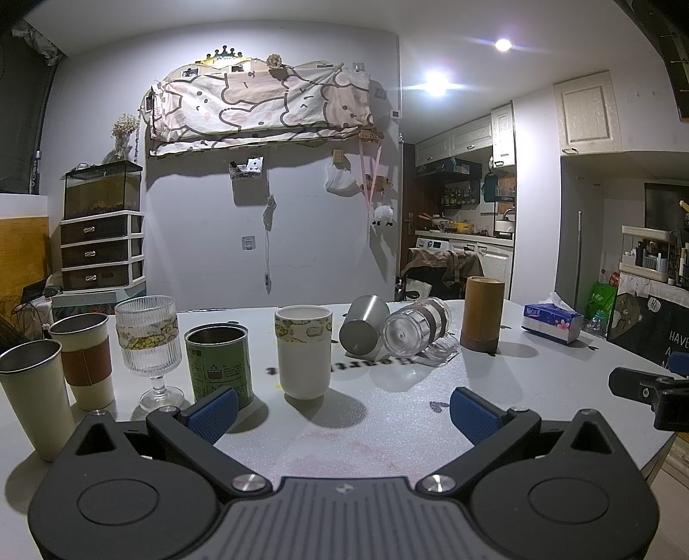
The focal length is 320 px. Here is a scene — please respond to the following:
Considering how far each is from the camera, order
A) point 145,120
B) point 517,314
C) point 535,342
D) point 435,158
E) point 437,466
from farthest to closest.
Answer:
point 435,158, point 145,120, point 517,314, point 535,342, point 437,466

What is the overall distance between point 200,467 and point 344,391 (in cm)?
33.4

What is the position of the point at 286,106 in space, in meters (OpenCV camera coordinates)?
(-0.237, -0.864, 1.113)

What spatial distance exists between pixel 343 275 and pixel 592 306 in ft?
5.410

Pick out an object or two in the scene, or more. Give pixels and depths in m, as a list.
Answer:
- steel cup (361, 327): 0.483 m
- white table (387, 413): 0.344 m
- bamboo cylinder (482, 312): 0.505 m
- tissue pack (550, 323): 0.553 m

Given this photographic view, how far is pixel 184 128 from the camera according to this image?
3.380 feet

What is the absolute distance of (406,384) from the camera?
412 millimetres

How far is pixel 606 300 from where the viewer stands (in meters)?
1.507

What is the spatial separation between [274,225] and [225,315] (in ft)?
2.265

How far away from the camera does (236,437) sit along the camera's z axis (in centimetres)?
29.0

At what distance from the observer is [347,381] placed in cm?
41.6

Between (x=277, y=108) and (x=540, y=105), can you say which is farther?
(x=540, y=105)

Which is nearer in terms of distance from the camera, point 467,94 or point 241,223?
point 241,223

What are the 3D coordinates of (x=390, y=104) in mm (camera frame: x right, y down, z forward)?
(215, -961, 1227)

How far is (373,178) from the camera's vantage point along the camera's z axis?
1.298m

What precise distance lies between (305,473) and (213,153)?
1.286 metres

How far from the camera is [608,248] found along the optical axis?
161.6 centimetres

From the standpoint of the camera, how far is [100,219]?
2.944 feet
